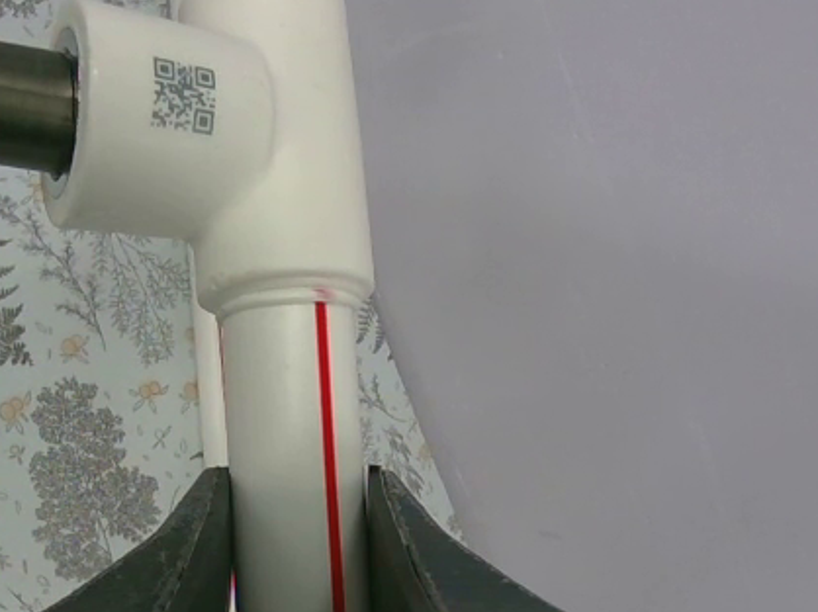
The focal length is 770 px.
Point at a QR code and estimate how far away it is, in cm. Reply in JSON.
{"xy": [182, 87], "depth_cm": 12.1}
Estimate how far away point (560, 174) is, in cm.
52.5
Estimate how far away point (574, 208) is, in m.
0.528
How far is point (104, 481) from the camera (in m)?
0.512
